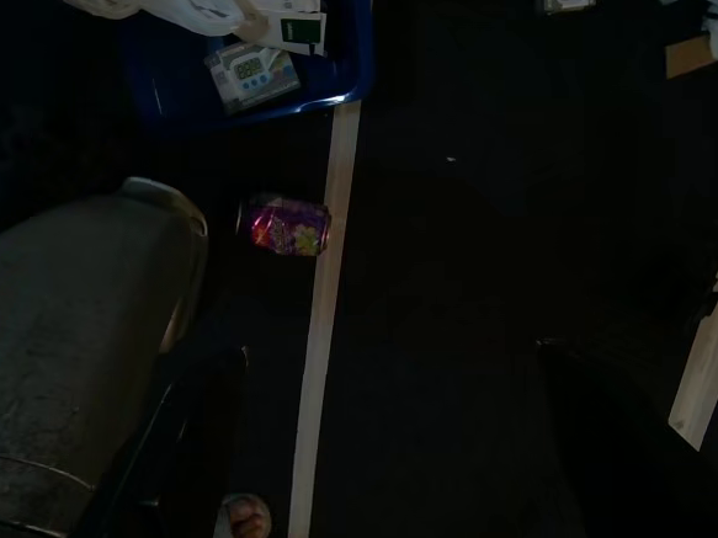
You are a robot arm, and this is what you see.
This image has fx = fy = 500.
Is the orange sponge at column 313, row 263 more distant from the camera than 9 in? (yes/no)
I don't see any orange sponge in this image.
Locate a pink printed drink can and estimate the distance from the camera (inches).
column 285, row 224, 19.4 in
The pale wooden strip at column 322, row 314 to the spot at column 458, row 447, how far, in inches? Reply in plain English.
10.2 in or so.
